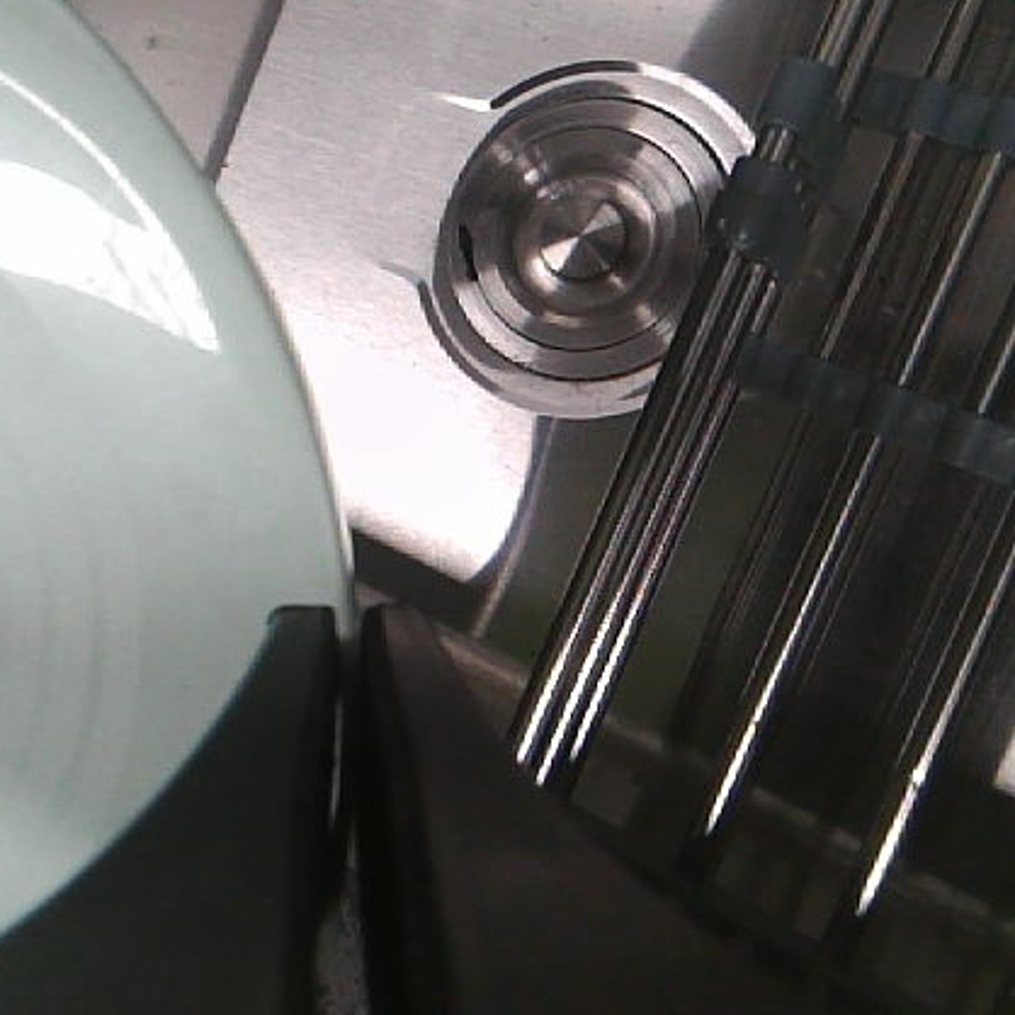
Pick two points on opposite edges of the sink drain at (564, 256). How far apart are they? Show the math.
True span ≈ 13.6 cm
Edges: (508, 398), (641, 67)
Span in pixels = √((641 - 508)² + (398 - 67)²) = 357 px
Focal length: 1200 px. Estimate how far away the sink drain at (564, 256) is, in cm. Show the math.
Depth = focal length × true span / span in pixels = 1200 × 13.6 / 357 = 45.7 cm
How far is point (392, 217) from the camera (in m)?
0.493
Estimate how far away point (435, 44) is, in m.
0.490
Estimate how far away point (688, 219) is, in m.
0.451
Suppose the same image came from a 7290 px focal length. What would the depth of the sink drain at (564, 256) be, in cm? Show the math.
Depth = focal length × true span / span in pixels = 7290 × 13.6 / 357 = 277.7 cm
